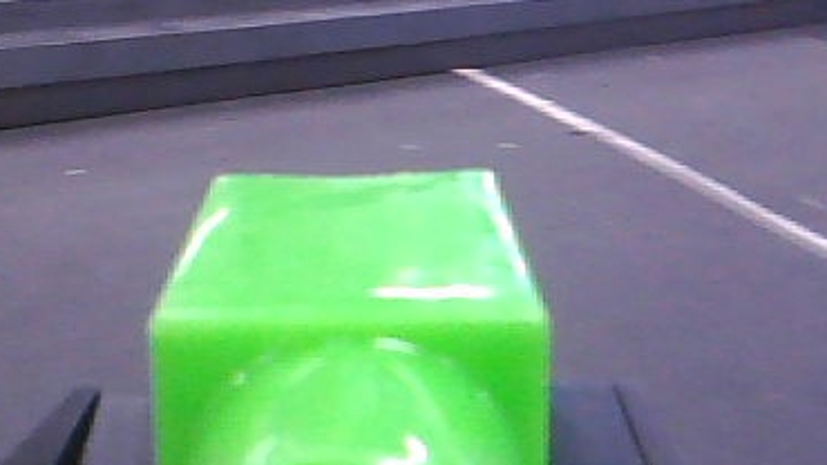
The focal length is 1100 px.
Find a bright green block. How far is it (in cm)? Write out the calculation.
Location: (354, 334)
Edge pixels: (159, 451), (546, 451)
Size in pixels = 546 - 159 = 387 px
True size: about 3.4 cm
Depth = focal length * true size / size in pixels = 1100 * 3.4 / 387 = 9.7 cm
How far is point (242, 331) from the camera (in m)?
0.098
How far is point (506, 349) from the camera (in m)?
0.096
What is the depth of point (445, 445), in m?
0.087
